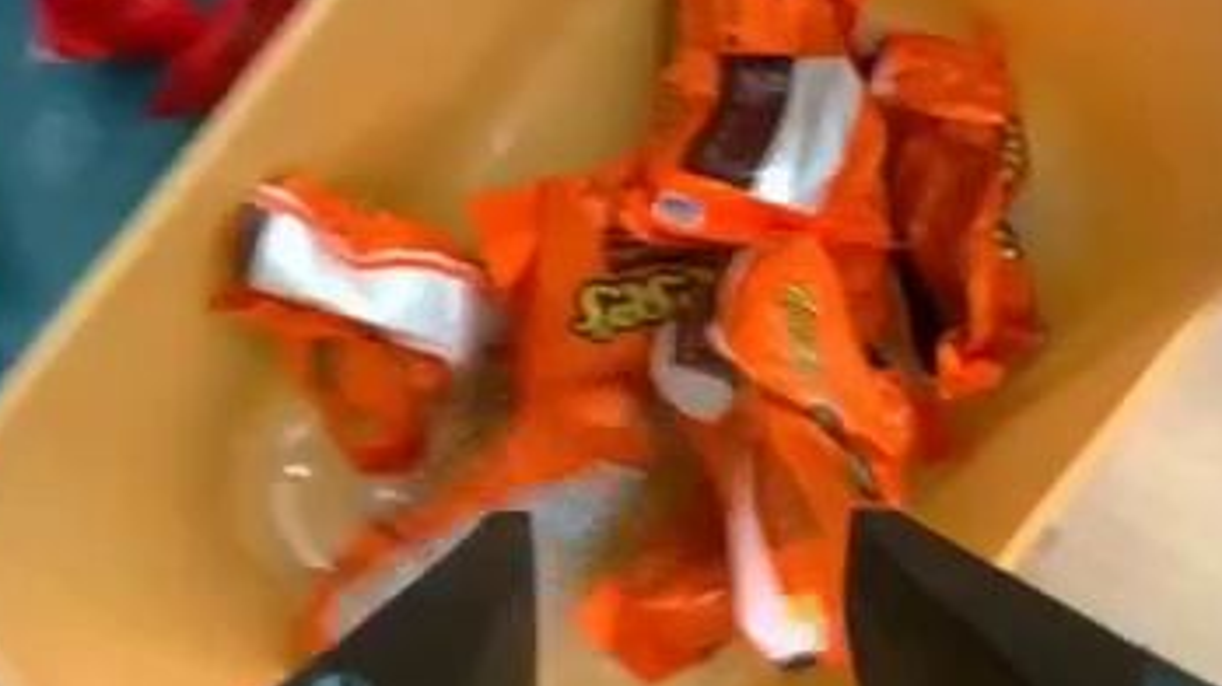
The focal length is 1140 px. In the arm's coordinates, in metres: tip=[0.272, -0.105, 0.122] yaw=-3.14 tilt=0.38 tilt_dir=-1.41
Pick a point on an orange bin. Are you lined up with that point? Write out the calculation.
Orange bin: pixel (453, 82)
Spot straight below the gripper: (705, 491)
Offset right in the image: about -0.046 m
Offset up in the image: about 0.074 m
Image right, in the arm's axes = (cos(yaw), sin(yaw)) = (cos(-3.14), sin(-3.14)) = (-1.000, -0.002)
Image up, in the arm's axes = (-sin(yaw), cos(yaw)) = (0.002, -1.000)
Move = offset right * image right + offset up * image up = -0.046 * (-1.000, -0.002) + 0.074 * (0.002, -1.000) = (0.046, -0.074) m
Goal = tip + move = (0.272, -0.105) + (0.046, -0.074) = (0.318, -0.179) m
Length of the move = sqrt(0.046^2 + (-0.074)^2) = 0.087 m
Lined up (within 0.02 m)? 0.087 >= 0.02, so no
